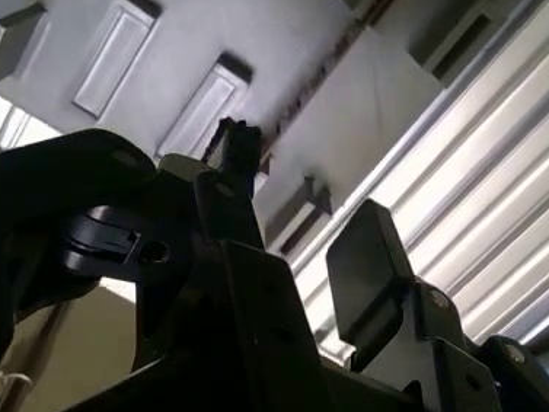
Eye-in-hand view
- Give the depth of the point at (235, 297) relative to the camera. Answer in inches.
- It's roughly 3.3 inches from the lens.
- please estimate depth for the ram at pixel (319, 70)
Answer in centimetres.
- Close to 25.3 centimetres.
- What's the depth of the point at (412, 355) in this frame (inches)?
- About 4.0 inches from the camera.
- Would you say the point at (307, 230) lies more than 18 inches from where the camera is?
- no
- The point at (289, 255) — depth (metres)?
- I'd estimate 0.278 metres.
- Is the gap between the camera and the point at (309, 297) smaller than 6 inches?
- no
